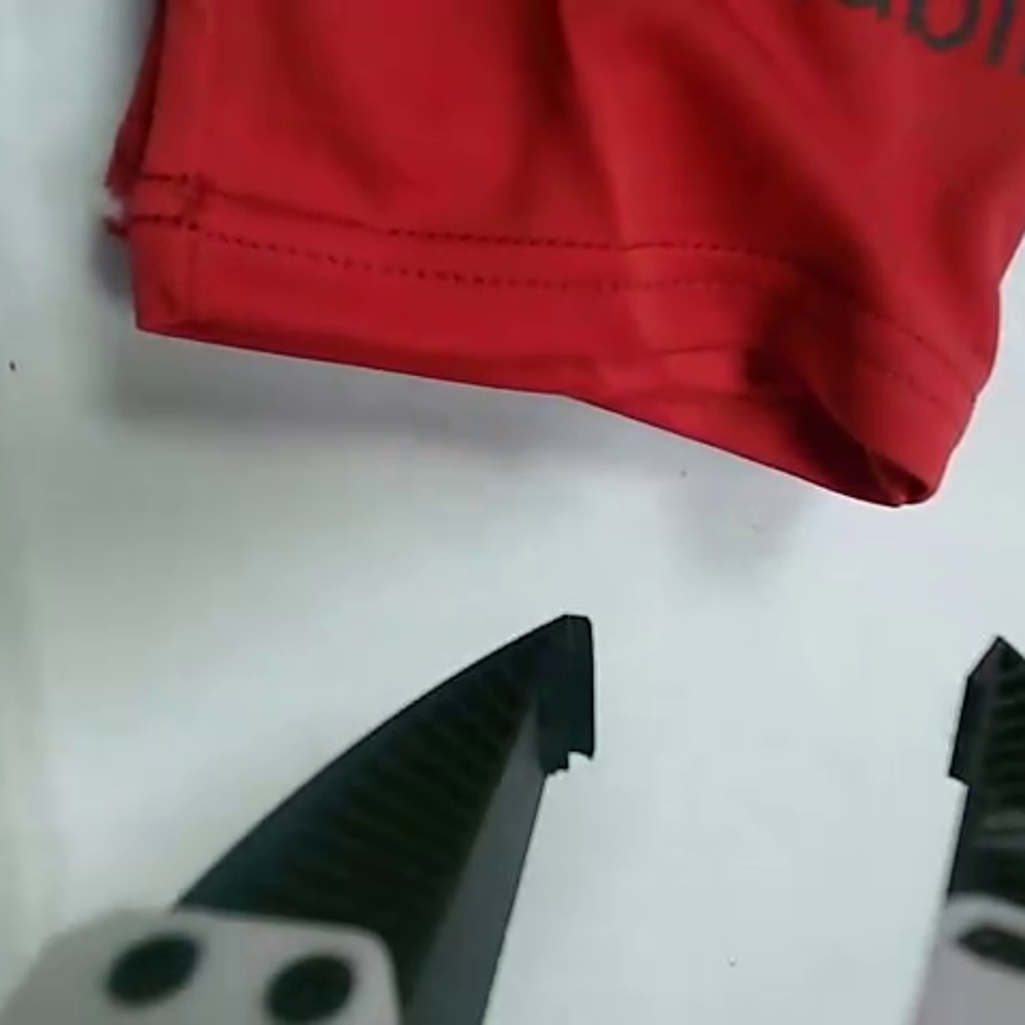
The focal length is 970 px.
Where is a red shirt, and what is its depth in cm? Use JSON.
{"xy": [579, 150], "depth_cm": 13.4}
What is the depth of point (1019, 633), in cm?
20.5
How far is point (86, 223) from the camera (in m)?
0.15
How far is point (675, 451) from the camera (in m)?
0.18
